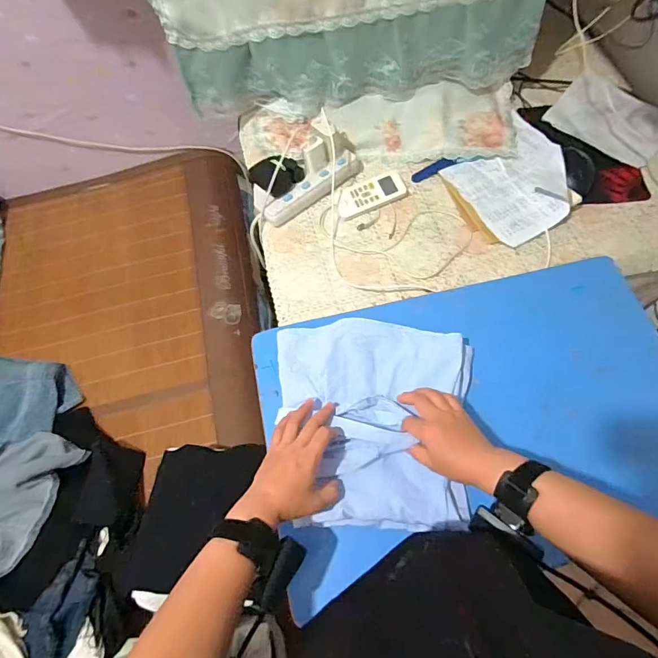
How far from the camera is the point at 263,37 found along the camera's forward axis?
73.3 cm

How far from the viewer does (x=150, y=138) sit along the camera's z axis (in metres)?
1.152

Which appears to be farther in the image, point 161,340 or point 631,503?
point 161,340

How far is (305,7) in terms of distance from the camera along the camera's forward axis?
68.4 centimetres

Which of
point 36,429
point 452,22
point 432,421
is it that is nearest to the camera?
point 432,421

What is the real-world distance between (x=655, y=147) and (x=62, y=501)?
1342 mm

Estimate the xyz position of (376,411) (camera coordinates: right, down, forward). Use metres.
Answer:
(0.066, 0.113, 0.575)

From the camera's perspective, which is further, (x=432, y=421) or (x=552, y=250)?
(x=552, y=250)

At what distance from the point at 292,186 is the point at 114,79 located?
67.8cm

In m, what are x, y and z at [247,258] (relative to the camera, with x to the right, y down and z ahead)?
(-0.233, -0.202, 1.191)

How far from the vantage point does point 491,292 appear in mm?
698

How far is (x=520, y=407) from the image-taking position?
60.1 centimetres

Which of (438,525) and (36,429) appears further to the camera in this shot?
(36,429)

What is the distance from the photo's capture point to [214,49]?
72.9cm

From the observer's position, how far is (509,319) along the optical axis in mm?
671

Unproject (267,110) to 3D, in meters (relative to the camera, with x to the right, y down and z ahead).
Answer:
(-0.121, -0.432, 0.827)

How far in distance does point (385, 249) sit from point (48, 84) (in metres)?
0.987

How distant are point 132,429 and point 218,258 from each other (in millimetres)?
495

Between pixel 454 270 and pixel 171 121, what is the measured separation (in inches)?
36.27

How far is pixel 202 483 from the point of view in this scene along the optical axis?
32.82 inches

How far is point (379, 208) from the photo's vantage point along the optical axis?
77.9 centimetres

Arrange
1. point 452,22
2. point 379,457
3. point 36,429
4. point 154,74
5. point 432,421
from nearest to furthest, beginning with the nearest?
point 432,421 < point 379,457 < point 452,22 < point 36,429 < point 154,74

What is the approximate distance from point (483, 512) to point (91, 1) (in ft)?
4.076
